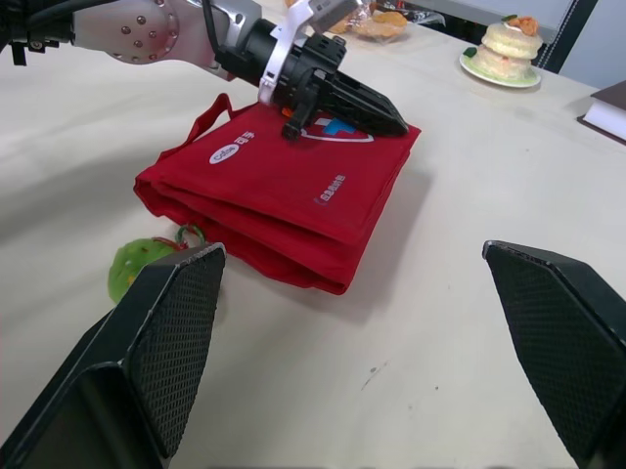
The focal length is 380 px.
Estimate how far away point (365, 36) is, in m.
0.688
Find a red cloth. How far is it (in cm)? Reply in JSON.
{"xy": [291, 207], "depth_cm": 24.5}
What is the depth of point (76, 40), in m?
0.259
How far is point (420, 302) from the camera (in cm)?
27.8
